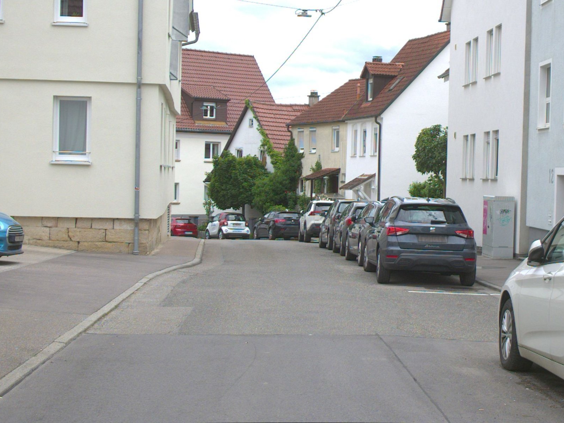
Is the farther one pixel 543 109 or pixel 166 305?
pixel 543 109

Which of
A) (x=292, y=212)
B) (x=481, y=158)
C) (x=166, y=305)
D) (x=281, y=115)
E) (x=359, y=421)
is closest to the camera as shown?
(x=359, y=421)

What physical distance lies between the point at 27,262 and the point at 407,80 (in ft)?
129

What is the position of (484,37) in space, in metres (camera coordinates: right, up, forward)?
(5.91, 5.06, 35.26)

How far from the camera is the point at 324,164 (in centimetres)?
6618

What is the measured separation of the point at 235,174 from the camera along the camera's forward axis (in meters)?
71.2

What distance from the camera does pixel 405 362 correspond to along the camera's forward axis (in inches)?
434

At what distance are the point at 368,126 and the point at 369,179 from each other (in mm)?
3771

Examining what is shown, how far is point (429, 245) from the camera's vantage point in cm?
2059

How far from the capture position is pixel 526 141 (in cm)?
2942

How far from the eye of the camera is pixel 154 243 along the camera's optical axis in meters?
27.0

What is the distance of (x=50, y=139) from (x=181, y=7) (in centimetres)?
476

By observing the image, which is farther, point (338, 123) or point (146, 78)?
point (338, 123)

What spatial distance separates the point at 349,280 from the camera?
69.7ft

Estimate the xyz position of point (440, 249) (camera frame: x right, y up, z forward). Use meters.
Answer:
(2.71, -0.65, 20.61)

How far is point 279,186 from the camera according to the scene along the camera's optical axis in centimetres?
6807

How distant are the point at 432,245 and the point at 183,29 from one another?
1152 cm

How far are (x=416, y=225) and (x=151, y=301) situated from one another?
5654 millimetres

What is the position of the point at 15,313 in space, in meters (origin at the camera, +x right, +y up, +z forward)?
(-3.07, -1.17, 13.95)

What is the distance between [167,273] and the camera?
22.0 meters

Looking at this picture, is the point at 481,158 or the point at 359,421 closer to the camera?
the point at 359,421

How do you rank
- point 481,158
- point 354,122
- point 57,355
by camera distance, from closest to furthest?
point 57,355, point 481,158, point 354,122

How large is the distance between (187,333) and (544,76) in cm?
1665
